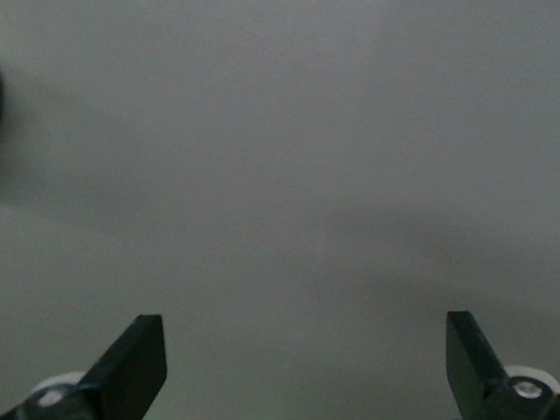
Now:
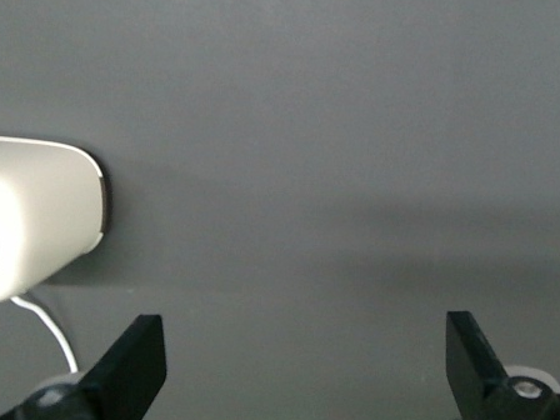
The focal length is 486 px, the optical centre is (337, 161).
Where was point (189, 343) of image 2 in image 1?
[56, 276]
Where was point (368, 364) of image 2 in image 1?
[233, 338]
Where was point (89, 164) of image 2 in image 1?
out of view
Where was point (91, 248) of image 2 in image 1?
out of view
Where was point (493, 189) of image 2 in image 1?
[392, 185]
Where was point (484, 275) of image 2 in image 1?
[367, 273]
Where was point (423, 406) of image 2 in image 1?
[282, 394]
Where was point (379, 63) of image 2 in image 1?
[297, 27]
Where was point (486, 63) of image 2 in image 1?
[409, 50]
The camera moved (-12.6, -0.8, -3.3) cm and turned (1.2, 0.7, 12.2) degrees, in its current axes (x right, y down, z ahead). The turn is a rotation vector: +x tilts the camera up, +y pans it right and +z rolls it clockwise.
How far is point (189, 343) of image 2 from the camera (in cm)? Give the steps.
In image 1: (56, 276)
Lens distortion: small
With the camera's turn undone = (56, 276) rotated by (-1.2, -0.7, -12.2) degrees = (78, 346)
Shift in x = 78 − 189 = -111 px
Pixels from centre = 78 − 337 = -259 px
Depth = (focal length × move right − pixels from centre × move ahead) / shift = (486 × (-12.6) − (-259) × (-3.3)) / (-111) = (-6123.6 − 854.7) / (-111) = -6978.3 / (-111) = 62.9 cm
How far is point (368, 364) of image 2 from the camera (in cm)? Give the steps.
In image 1: (233, 338)
Lens distortion: small
With the camera's turn undone = (233, 338) rotated by (-1.2, -0.7, -12.2) degrees = (267, 369)
Shift in x = 267 − 368 = -101 px
Pixels from centre = 267 − 337 = -70 px
Depth = (focal length × move right − pixels from centre × move ahead) / shift = (486 × (-12.6) − (-70) × (-3.3)) / (-101) = (-6123.6 − 231) / (-101) = -6354.6 / (-101) = 62.9 cm
